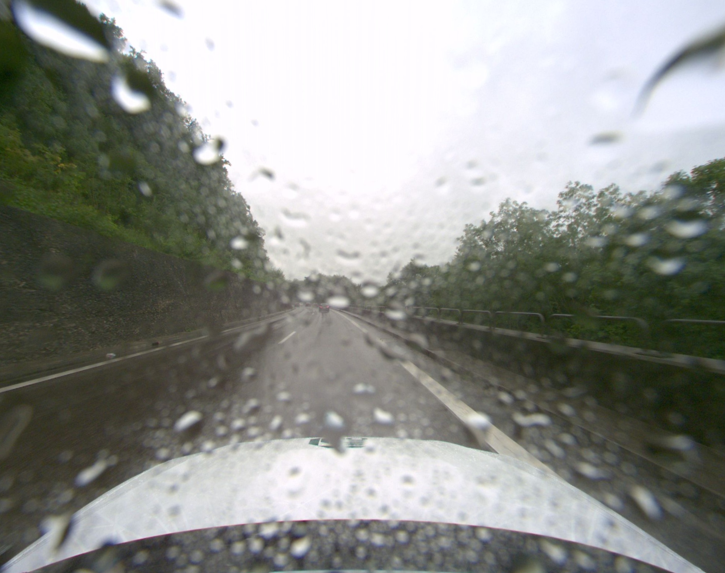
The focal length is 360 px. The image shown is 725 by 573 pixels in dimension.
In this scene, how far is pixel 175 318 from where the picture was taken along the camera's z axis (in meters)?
16.8

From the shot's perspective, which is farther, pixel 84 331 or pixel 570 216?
pixel 570 216

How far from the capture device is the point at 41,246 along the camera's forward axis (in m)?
9.68

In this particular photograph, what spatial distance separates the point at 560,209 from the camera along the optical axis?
25563 mm

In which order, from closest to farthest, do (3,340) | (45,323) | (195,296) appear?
(3,340)
(45,323)
(195,296)

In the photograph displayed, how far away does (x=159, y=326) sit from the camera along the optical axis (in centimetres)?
1491

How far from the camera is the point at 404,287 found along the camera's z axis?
6239cm

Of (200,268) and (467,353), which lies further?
(200,268)

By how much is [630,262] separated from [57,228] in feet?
73.5

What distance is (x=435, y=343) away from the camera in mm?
11612

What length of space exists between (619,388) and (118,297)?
14842mm

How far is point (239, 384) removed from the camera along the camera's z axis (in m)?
6.69

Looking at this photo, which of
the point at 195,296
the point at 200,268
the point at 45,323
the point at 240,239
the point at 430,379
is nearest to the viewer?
the point at 430,379

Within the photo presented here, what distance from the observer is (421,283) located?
5975 centimetres

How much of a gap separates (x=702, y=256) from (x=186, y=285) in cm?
2302

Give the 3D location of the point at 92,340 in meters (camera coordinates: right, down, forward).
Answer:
(-8.59, 1.69, 10.60)

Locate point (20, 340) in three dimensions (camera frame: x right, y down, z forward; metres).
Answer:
(-8.50, 1.31, 8.14)

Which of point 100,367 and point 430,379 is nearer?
point 430,379

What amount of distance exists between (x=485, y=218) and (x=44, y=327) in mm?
29399

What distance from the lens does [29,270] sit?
29.5 ft

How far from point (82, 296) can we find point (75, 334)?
1.49 meters

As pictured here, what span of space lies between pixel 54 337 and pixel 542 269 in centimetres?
2794

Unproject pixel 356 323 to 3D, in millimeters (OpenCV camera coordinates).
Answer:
(-606, 2784, 26693)
